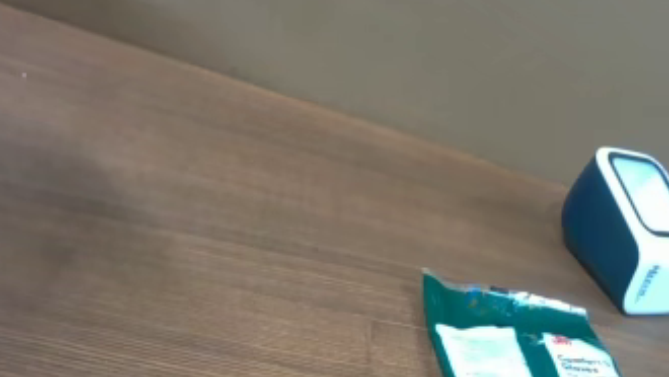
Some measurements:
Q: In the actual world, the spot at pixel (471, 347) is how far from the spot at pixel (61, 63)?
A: about 37.4 cm
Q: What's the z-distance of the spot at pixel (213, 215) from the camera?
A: about 43.2 cm
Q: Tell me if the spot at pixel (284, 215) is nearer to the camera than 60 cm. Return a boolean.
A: true
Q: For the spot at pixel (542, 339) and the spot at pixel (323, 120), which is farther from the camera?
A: the spot at pixel (323, 120)
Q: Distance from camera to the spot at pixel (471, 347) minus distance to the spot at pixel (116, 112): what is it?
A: about -12.7 cm
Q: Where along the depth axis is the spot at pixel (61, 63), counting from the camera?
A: about 53.8 cm
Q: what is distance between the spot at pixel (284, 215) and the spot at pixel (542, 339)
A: about 18.8 cm
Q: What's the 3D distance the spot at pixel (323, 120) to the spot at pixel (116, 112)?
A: about 17.4 cm
